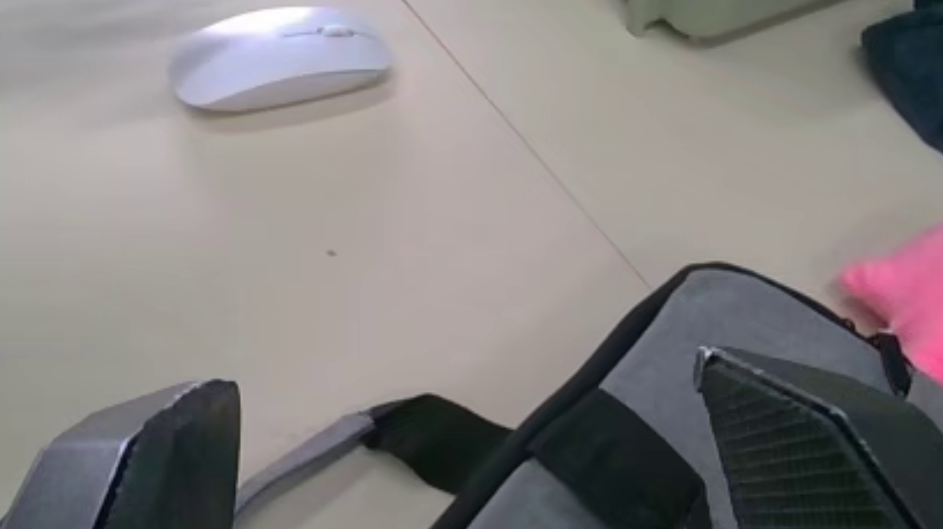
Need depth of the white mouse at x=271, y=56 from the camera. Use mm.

450 mm

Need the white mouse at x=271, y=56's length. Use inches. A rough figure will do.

4 in

